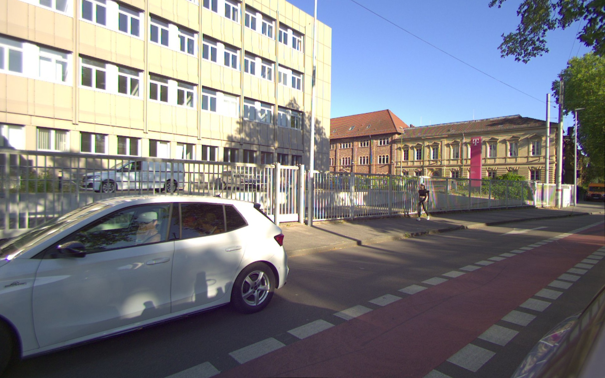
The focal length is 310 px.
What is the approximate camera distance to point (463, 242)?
353 inches

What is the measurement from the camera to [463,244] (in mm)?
8582

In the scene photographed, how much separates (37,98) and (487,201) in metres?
30.1

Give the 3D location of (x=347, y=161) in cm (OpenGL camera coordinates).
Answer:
(1096, 513, -7073)

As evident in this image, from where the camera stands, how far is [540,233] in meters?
10.8

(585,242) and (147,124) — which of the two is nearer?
(585,242)

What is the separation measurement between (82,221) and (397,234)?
8.83 metres

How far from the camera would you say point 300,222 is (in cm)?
1105

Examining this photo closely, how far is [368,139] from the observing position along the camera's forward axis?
234 feet

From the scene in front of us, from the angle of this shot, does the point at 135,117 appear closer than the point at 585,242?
No

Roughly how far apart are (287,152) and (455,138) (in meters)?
32.3

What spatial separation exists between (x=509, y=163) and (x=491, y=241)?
154ft

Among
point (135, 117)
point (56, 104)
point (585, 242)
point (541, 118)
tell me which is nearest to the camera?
point (585, 242)

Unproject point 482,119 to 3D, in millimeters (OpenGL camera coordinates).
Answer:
(31812, 10989, -53969)

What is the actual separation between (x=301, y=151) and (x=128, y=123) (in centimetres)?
1969

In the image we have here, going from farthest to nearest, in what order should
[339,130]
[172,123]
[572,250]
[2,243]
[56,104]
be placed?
[339,130] → [172,123] → [56,104] → [572,250] → [2,243]

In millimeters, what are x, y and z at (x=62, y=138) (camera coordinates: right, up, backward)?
(-16429, 3170, -21779)

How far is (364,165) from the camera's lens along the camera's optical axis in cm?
6538

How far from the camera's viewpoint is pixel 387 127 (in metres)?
62.3

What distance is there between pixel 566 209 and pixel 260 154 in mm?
26497

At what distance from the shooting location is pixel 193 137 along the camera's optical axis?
28253 mm

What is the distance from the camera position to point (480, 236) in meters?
10.2

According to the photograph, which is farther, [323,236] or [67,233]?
[323,236]
